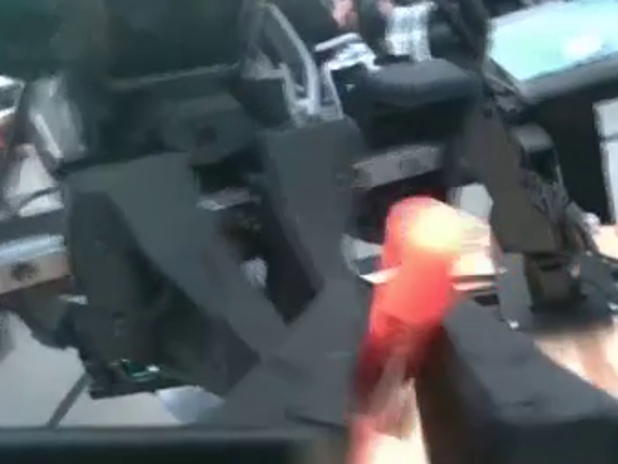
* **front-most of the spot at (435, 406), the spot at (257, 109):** The spot at (435, 406)
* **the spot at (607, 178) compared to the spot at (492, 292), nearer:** The spot at (492, 292)
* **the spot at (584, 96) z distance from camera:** 0.916 metres
